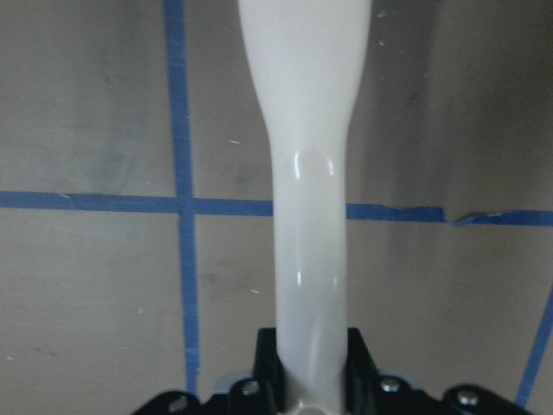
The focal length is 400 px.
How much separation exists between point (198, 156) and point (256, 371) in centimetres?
13.1

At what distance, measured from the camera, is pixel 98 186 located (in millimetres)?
226

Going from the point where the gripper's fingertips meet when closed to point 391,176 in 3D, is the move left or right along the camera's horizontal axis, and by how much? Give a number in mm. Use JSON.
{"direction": "right", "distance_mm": 53}

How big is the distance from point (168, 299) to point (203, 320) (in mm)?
27

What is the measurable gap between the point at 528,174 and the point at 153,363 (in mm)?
266

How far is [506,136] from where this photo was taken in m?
0.23

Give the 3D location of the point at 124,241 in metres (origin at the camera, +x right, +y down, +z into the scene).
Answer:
(-0.094, 0.022, 0.238)

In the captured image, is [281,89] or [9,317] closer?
[281,89]

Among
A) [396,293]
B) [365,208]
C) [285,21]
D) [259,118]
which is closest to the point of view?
[285,21]

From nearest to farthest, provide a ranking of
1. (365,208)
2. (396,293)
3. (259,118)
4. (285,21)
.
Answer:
(285,21), (259,118), (365,208), (396,293)

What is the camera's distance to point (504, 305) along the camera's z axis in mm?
266

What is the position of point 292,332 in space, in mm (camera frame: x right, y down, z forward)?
(3, 41, 130)

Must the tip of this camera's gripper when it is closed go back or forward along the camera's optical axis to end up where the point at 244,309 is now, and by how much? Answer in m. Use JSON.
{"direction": "forward", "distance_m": 0.099}

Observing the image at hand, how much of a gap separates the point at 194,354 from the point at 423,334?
0.510ft

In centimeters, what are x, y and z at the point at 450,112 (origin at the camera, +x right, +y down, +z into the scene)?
(9.3, -5.1, 21.9)

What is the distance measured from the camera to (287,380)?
131mm

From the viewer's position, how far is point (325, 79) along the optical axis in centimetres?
12.0

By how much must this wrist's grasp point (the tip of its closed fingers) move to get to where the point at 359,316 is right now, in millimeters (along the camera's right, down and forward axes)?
(40, 14, 104)

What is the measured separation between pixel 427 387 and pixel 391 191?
0.15 metres

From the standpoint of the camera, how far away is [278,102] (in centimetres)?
12.3

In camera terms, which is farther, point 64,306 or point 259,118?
point 64,306

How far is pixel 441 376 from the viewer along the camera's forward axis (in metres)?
0.28

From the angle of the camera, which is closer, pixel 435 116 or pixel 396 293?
pixel 435 116

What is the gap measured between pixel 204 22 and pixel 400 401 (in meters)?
0.18

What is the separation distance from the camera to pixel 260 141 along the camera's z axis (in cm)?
22.1

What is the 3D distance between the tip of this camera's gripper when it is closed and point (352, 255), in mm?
98

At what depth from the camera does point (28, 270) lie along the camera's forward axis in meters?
0.24
